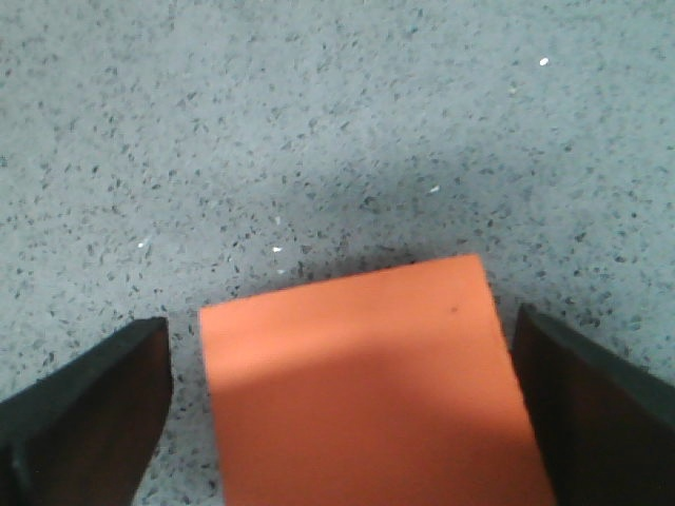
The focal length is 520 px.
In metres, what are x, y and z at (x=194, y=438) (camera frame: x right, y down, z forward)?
(-0.042, 0.061, 0.154)

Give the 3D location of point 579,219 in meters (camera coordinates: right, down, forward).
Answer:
(0.082, -0.003, 0.177)

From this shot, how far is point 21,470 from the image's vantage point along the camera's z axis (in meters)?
0.062

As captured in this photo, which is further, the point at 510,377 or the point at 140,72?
the point at 140,72

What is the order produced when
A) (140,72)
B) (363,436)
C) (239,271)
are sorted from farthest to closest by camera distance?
(140,72) → (239,271) → (363,436)

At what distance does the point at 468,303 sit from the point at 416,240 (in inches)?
2.64

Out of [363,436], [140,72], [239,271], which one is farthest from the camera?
[140,72]

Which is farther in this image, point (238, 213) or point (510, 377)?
point (238, 213)

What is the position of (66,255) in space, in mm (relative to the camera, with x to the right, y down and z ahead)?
(-88, 8, 169)

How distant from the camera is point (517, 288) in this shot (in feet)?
0.556

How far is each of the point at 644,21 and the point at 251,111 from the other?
0.157 m

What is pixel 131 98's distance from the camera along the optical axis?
188 millimetres

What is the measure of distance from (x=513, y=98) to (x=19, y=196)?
176 millimetres

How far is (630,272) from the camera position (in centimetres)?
17.2

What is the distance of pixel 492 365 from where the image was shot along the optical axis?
0.103 metres

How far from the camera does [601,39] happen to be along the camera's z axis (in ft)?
0.657

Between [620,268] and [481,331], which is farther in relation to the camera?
[620,268]

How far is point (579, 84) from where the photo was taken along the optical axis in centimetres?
19.4

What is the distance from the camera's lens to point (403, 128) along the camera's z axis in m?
0.186

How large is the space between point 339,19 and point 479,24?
0.054 m

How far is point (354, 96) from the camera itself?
19.0 cm

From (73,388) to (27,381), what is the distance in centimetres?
10.2

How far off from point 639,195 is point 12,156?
21.7cm
